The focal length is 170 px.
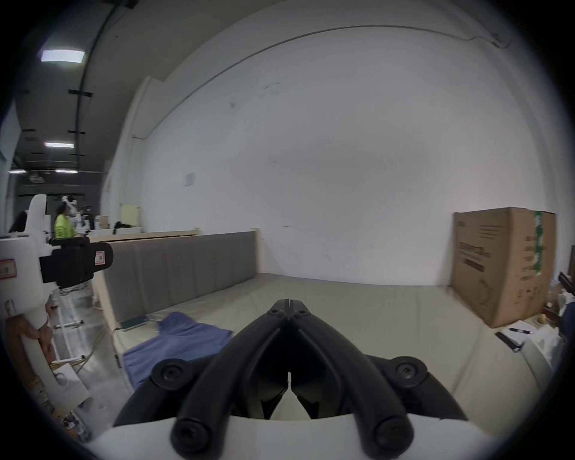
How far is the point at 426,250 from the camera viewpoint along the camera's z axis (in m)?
0.892

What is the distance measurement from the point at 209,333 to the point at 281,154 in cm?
134.9

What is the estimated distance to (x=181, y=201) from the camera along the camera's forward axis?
2064mm

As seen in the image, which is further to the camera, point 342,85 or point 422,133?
point 342,85

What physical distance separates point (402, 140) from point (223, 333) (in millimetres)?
1514

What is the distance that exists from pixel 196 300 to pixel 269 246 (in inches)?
29.90

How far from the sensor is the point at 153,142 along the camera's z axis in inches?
110.39

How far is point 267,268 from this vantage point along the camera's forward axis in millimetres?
1456

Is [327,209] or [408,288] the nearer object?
[408,288]

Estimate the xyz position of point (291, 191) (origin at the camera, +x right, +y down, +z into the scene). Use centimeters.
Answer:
(3.3, -30.5, 133.0)

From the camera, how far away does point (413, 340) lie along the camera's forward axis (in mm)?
421

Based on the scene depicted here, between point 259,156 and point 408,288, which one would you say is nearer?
point 408,288

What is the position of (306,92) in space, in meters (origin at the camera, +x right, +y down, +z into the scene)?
(0.175, -1.260, 1.217)

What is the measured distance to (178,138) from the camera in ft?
7.070

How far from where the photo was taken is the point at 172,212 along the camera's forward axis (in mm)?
2207

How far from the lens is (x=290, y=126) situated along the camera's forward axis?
1307mm

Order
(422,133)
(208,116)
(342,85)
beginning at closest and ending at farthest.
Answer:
(422,133)
(342,85)
(208,116)

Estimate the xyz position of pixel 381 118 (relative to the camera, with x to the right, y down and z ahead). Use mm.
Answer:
(701, -829, 964)

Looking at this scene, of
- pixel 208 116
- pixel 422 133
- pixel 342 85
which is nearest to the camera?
pixel 422 133

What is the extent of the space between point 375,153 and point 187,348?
1465 mm

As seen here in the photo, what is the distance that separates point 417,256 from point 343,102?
129.7cm

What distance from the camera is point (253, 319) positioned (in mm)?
674

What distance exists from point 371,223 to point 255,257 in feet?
3.079
